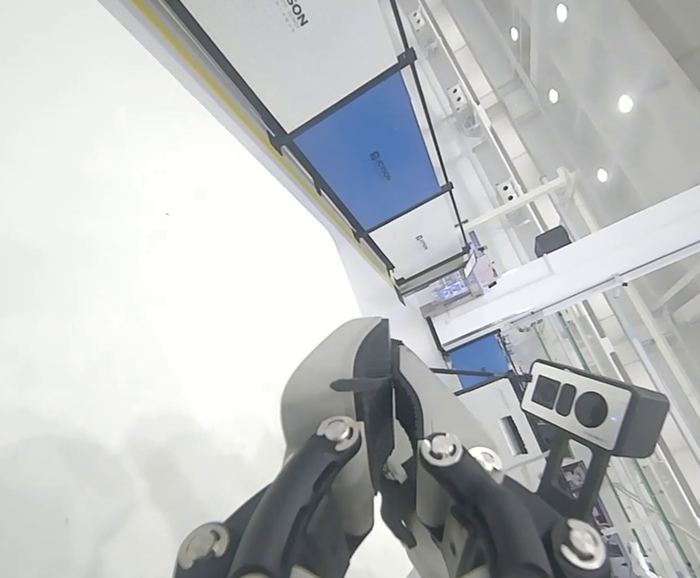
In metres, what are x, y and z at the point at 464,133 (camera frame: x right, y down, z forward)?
(1.436, -1.916, 5.012)

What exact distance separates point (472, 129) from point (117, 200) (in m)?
5.352

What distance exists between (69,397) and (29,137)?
161 mm

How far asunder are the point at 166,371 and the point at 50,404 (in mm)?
74

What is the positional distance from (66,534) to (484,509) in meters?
0.181

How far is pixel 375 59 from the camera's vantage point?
7.107 ft

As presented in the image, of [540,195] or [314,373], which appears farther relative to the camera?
[540,195]

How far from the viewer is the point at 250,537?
0.066 metres

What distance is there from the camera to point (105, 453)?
0.191 m

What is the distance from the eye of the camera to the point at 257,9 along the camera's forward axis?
6.141ft

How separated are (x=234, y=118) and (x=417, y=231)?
198.2 centimetres

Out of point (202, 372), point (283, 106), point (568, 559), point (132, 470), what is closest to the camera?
point (568, 559)

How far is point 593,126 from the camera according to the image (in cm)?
414.6

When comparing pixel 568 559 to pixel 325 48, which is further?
pixel 325 48

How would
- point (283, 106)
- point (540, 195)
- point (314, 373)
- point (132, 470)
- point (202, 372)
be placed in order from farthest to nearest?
1. point (540, 195)
2. point (283, 106)
3. point (202, 372)
4. point (132, 470)
5. point (314, 373)

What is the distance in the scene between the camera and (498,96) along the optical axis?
5174mm

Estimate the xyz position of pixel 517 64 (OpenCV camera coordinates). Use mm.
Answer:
(2083, -2752, 5015)

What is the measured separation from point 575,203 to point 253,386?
16.439 feet

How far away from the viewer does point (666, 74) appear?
3.162 m

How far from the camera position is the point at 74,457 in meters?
0.178

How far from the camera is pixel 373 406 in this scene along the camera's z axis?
10.8 cm

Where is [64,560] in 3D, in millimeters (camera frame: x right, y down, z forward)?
(-118, 110, 151)

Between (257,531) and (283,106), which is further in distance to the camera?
(283,106)
